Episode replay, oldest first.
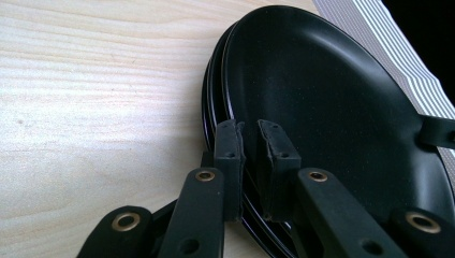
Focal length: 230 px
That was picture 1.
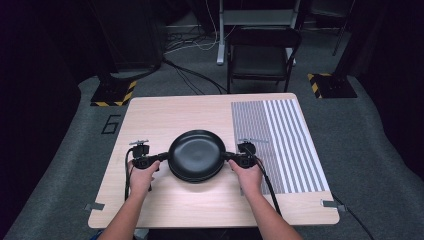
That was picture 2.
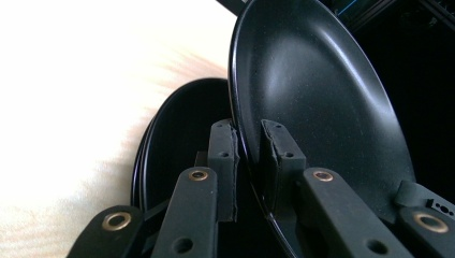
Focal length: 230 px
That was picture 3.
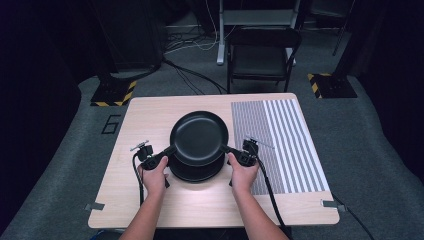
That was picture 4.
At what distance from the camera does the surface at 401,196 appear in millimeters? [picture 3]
From the lens, the surface at 401,196 is about 186 mm away.
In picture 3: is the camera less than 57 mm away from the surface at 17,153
No
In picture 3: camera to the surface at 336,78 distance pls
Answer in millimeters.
In camera coordinates, the surface at 336,78 has a depth of 219 mm.
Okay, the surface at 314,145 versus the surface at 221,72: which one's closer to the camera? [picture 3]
Checking the surface at 314,145 against the surface at 221,72, the one with less depth is the surface at 314,145.
